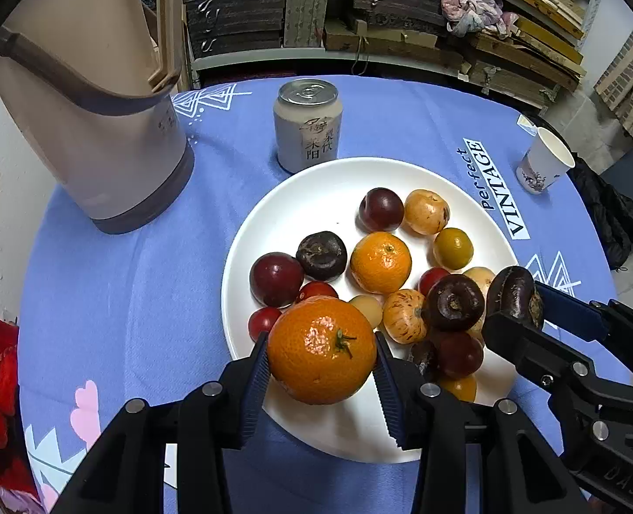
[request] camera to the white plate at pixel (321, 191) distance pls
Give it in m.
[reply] 0.241 m
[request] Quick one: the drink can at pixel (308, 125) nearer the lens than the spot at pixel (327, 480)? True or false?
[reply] false
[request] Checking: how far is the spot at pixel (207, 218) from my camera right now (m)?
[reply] 0.250 m
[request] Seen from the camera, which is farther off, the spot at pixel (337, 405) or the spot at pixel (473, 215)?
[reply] the spot at pixel (473, 215)
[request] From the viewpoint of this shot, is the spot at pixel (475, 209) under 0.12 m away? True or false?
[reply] false
